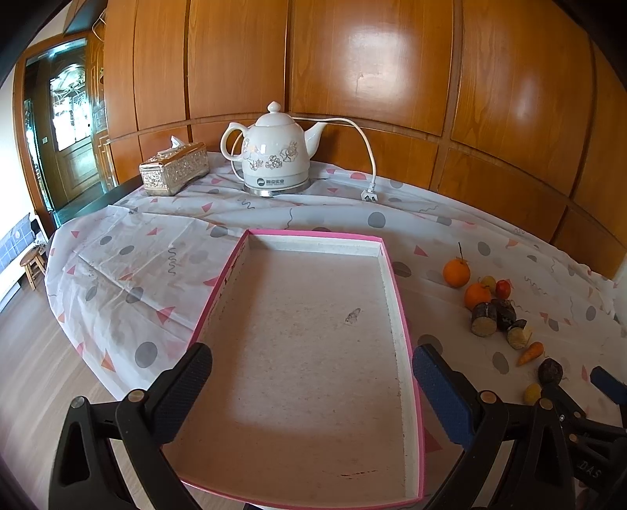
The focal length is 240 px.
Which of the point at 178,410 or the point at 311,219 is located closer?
the point at 178,410

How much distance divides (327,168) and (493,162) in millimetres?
400

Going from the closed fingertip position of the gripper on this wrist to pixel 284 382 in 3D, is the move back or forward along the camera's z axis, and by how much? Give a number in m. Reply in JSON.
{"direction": "forward", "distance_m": 0.061}

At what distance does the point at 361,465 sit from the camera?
13.7cm

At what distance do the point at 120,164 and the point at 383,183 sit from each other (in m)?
1.287

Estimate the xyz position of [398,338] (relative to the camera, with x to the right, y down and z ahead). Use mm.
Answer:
(83, 62, 214)

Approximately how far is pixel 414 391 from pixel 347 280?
15.8 centimetres

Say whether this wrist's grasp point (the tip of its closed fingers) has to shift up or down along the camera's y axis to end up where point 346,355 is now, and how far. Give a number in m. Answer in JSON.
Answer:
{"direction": "down", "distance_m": 0.041}

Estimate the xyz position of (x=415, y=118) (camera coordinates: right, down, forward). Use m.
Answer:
(0.224, -0.334, 0.406)

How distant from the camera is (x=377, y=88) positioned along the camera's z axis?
0.394 metres

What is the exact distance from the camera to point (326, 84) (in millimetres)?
426

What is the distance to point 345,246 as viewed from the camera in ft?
1.048

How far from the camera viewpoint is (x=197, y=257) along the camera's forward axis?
321 millimetres

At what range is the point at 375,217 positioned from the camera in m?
0.391

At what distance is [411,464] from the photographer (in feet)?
0.407

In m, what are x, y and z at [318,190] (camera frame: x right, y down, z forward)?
(0.015, -0.181, 0.501)

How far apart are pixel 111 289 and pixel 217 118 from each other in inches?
23.17

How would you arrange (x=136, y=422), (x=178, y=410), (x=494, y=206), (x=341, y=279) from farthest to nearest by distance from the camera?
(x=494, y=206)
(x=341, y=279)
(x=178, y=410)
(x=136, y=422)

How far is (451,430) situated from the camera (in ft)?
0.202

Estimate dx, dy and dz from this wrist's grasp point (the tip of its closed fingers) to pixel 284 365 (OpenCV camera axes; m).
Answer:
(-0.024, 0.047, 0.073)

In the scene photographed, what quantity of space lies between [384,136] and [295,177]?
22.5 cm

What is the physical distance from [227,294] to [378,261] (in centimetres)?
19.6

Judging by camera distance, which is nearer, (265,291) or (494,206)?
(265,291)

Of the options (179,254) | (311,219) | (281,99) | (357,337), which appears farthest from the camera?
(281,99)

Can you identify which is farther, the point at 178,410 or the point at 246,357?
the point at 246,357

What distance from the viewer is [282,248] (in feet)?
1.074

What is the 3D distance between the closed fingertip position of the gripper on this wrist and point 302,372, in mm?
87
